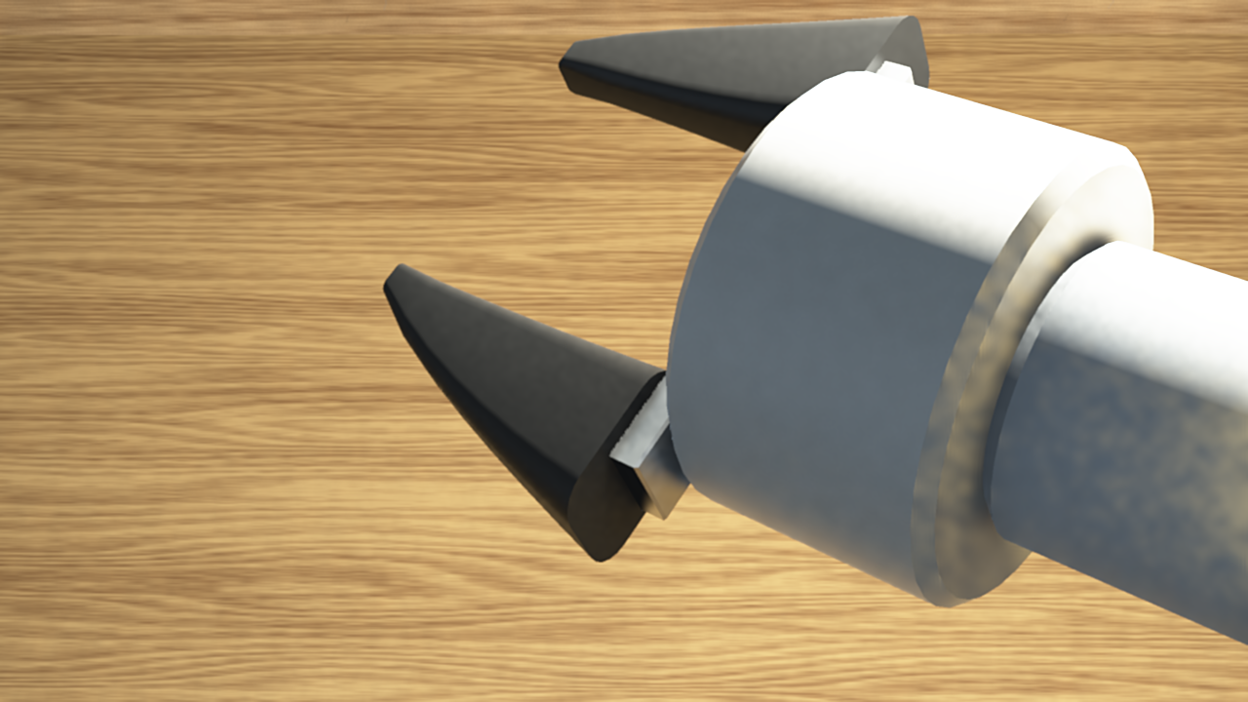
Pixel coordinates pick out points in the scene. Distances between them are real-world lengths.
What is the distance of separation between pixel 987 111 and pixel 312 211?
597 mm

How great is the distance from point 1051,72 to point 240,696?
20.17 inches

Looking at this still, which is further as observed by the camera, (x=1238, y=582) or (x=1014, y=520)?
(x=1014, y=520)

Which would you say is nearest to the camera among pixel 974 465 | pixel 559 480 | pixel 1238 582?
pixel 1238 582

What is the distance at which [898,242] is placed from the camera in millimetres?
243

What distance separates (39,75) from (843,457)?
0.74 meters

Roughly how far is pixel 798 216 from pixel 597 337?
523 millimetres

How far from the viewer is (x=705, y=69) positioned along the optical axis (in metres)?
0.32

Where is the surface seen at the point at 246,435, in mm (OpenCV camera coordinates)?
(-169, 38, 745)

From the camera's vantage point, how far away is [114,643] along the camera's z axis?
68.5cm

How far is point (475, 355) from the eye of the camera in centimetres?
29.7

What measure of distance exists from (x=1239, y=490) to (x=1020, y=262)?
0.141 feet

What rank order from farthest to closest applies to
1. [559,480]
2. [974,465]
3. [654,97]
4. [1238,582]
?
[654,97]
[559,480]
[974,465]
[1238,582]

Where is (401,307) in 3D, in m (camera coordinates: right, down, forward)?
(-0.041, -0.008, 0.310)

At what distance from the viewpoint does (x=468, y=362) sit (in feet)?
0.97

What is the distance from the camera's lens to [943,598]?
0.26m

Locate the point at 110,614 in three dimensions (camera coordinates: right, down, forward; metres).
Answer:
(-0.213, 0.109, 0.693)

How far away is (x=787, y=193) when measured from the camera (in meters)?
0.25

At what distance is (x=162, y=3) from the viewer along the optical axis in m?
0.88

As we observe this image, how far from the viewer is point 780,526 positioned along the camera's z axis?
0.896 feet

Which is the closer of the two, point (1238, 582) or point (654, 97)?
point (1238, 582)

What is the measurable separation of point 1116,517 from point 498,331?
4.47 inches
